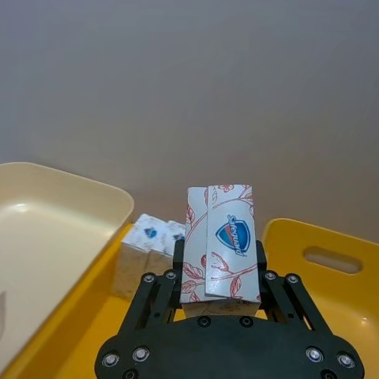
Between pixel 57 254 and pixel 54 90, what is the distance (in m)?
0.239

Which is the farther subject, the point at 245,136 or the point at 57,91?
the point at 57,91

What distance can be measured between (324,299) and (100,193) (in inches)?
14.87

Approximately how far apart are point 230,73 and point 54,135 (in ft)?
0.960

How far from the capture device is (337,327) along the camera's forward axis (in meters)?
0.421

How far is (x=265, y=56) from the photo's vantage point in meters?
0.333

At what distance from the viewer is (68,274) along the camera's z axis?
1.435 ft

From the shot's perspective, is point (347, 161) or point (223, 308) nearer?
point (223, 308)

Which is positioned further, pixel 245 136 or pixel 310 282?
pixel 310 282

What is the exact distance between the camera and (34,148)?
1.692ft

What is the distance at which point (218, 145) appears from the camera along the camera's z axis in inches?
15.89

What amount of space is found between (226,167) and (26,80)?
0.317 meters

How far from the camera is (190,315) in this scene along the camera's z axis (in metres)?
0.148

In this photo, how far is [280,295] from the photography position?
14.0cm

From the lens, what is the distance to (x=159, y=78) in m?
0.387

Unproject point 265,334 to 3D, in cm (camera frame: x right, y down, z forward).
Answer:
(2.8, 5.4, 11.4)

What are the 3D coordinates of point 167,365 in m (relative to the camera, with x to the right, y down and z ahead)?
(-0.007, 0.060, 0.105)
